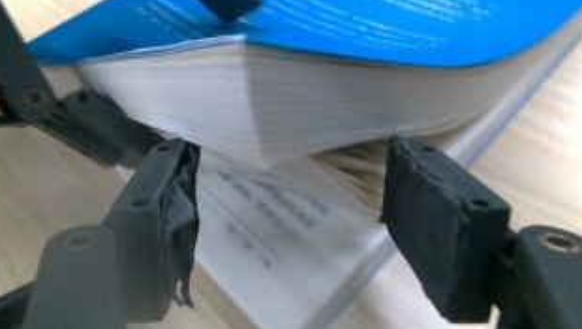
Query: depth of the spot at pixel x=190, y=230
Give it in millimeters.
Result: 80
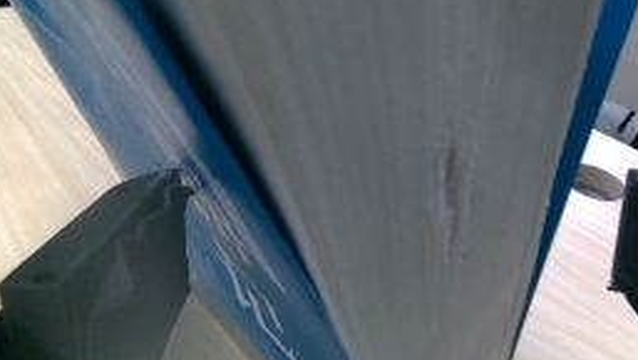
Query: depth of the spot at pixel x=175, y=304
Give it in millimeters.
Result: 84
